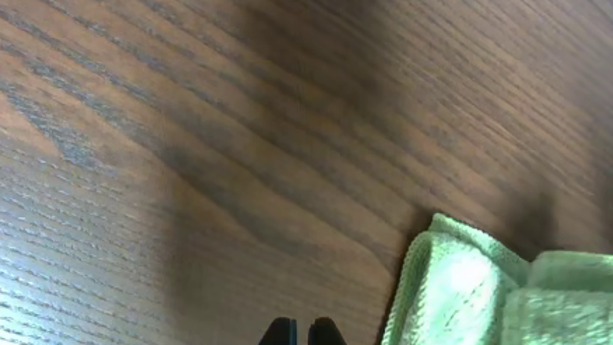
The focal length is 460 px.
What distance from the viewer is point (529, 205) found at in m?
0.236

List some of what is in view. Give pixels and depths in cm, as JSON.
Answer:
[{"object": "cloth", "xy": [519, 338], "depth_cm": 17.9}]

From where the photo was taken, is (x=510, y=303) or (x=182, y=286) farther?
(x=510, y=303)

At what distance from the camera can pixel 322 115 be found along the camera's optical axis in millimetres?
194

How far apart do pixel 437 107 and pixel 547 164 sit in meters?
0.076

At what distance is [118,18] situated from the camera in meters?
0.164

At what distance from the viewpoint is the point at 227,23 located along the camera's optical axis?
18.0 cm

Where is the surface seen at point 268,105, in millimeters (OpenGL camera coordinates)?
(-16, 27, -185)

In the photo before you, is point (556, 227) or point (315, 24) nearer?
point (315, 24)

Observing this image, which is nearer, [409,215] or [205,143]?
[205,143]

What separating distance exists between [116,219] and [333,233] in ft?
0.283

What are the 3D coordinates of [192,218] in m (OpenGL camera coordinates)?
(-0.043, -0.017, -0.172)

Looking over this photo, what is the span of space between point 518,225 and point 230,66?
6.42 inches

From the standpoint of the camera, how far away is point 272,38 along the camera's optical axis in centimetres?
18.7

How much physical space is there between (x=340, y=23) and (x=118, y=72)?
9.5 centimetres

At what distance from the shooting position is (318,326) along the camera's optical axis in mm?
87

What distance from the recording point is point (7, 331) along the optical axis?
0.147 metres

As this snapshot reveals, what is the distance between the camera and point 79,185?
15.7 centimetres
